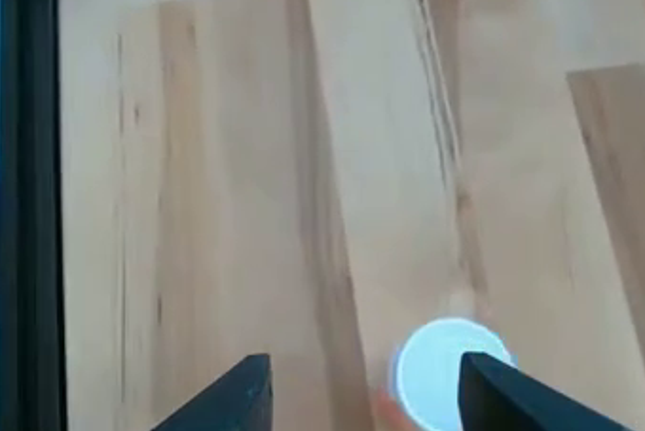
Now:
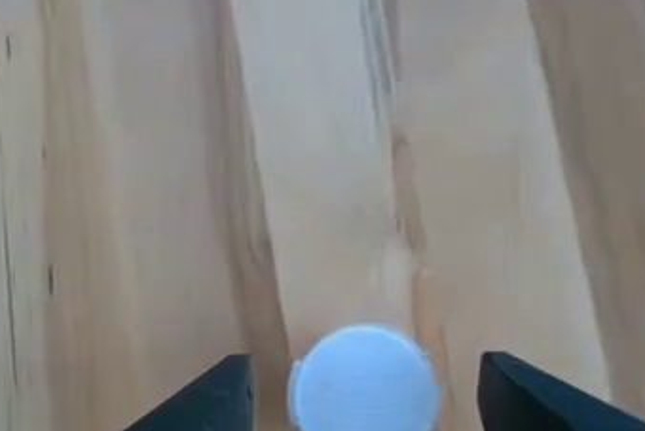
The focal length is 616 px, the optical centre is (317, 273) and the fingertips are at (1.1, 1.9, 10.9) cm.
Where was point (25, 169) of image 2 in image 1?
[143, 214]
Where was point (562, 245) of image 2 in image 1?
[607, 286]
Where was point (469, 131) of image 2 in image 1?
[523, 191]
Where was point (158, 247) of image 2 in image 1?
[254, 284]
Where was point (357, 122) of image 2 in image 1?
[427, 181]
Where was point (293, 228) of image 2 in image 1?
[371, 267]
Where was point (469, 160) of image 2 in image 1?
[523, 214]
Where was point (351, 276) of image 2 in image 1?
[421, 308]
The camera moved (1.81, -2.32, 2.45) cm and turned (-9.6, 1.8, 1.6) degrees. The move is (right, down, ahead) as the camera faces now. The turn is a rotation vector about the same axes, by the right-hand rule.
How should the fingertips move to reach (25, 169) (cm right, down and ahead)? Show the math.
In image 1: (143, 214)
Lens distortion: small
With the camera's turn undone = (143, 214) rotated by (9.6, -1.8, -1.6) degrees = (113, 111)
Shift in x = 113 - 25 = 88 px
Pixels from centre = 113 - 317 = -204 px
Depth = (focal length * move right - pixels from centre * move ahead) / shift = (616 * 1.81 - (-204) * 2.45) / 88 = (1114.96 - (-499.8)) / 88 = 1614.76 / 88 = 18.3 cm
Right of the camera = (x - centre x) * depth / focal length = (25 - 317) * 18.3 / 616 = -8.7 cm
Down from the camera = (y - centre y) * depth / focal length = (169 - 273) * 18.3 / 616 = -3.1 cm
From the fingertips = (right, down, depth) - fingertips = (-8.7, -3.1, 18.3) - (1.1, 1.9, 10.9) = (-9.8, -5.0, 7.4) cm
Between the fingers? no
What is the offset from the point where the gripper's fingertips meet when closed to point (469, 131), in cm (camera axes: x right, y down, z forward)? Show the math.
In image 1: (523, 191)
Lens distortion: small
With the camera's turn undone = (523, 191) rotated by (9.6, -1.8, -1.6) degrees = (505, 78)
Shift in y = 78 - 131 = -53 px
Pixels from centre = 78 - 273 = -195 px
Depth = (focal length * move down - pixels from centre * move ahead) / shift = (616 * (-2.32) - (-195) * 2.45) / (-53) = (-1429.12 - (-477.75)) / (-53) = -951.37 / (-53) = 18.0 cm
Right of the camera = (x - centre x) * depth / focal length = (469 - 317) * 18.0 / 616 = 4.4 cm
Down from the camera = (y - centre y) * depth / focal length = (131 - 273) * 18.0 / 616 = -4.1 cm
From the fingertips = (right, down, depth) - fingertips = (4.4, -4.1, 18.0) - (1.1, 1.9, 10.9) = (3.3, -6.0, 7.1) cm
Between the fingers? no
